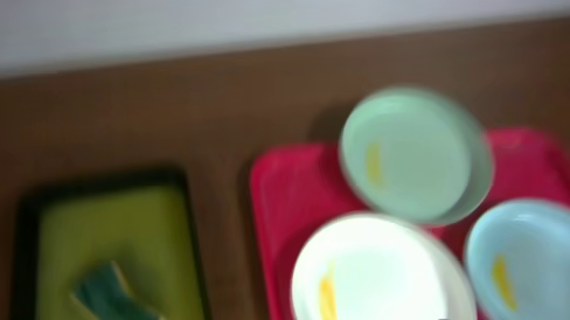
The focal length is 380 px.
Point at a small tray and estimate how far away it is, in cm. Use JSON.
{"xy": [116, 216], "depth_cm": 44.5}
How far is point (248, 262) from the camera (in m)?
0.426
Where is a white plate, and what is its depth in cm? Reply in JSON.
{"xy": [401, 286], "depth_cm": 41.1}
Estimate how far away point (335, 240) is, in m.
0.429
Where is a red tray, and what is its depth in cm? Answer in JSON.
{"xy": [299, 190], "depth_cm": 47.0}
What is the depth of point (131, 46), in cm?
57.9
